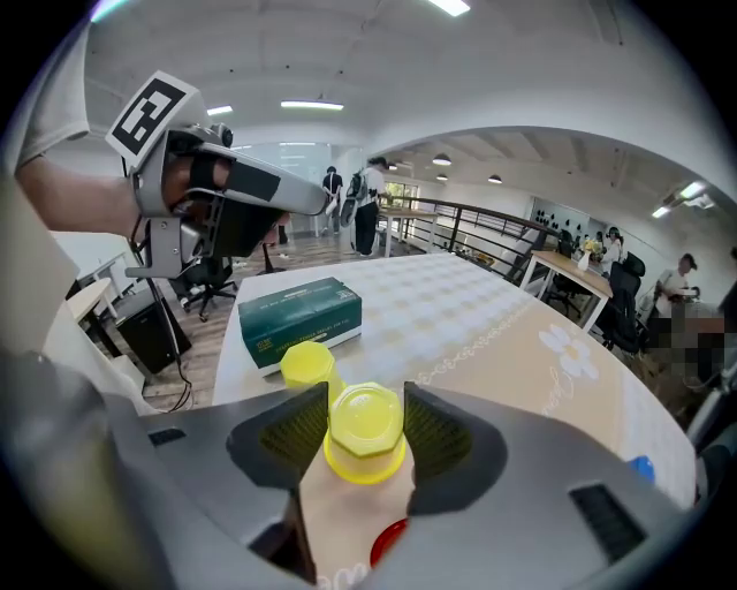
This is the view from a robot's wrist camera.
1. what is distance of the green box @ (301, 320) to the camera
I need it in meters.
Roughly 0.194 meters.
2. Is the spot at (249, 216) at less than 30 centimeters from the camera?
Yep.
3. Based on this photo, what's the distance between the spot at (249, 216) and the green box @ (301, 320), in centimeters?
Roughly 12.2 centimeters.
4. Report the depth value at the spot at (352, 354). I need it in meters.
Roughly 0.248 meters.
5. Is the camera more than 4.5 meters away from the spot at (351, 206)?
Nope.
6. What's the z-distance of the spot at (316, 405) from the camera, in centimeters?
Roughly 9.6 centimeters.
